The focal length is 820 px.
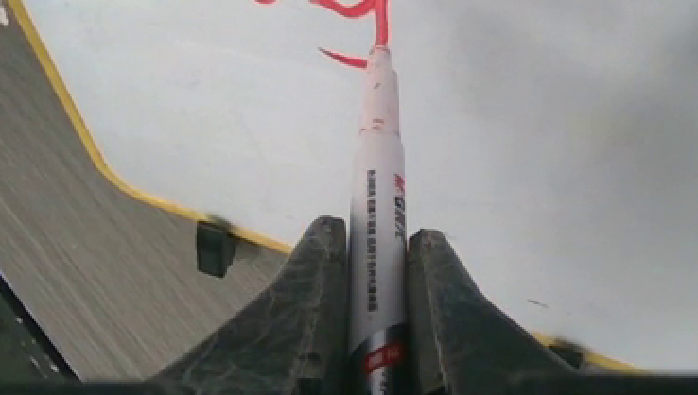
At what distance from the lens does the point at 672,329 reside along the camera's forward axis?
271mm

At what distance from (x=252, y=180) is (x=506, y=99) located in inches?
5.11

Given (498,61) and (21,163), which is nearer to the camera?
(498,61)

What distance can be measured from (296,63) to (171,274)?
0.631ft

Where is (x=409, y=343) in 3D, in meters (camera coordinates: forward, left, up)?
(0.118, -0.009, -0.021)

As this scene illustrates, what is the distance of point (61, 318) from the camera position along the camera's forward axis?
441 mm

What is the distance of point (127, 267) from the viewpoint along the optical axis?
0.423 meters

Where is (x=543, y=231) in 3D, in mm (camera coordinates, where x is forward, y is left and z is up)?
(261, -63, -11)

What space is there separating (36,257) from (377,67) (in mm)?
327

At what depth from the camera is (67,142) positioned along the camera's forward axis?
1.416 feet

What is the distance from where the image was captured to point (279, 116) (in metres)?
0.280

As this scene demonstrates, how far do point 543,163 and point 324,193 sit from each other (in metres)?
0.096

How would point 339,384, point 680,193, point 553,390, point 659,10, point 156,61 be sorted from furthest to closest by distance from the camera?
point 156,61 → point 680,193 → point 659,10 → point 339,384 → point 553,390

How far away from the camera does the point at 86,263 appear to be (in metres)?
0.432

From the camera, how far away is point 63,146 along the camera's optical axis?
0.433m

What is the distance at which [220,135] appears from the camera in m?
0.308

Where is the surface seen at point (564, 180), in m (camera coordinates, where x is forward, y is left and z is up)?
(0.238, -0.064, 0.005)

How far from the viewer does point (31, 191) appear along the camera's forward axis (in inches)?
17.42

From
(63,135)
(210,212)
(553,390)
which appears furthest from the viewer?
(63,135)

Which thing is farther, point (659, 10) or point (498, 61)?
point (498, 61)

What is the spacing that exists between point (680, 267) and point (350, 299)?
6.08 inches

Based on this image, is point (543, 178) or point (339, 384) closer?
point (339, 384)

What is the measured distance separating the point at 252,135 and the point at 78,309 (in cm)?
19.1
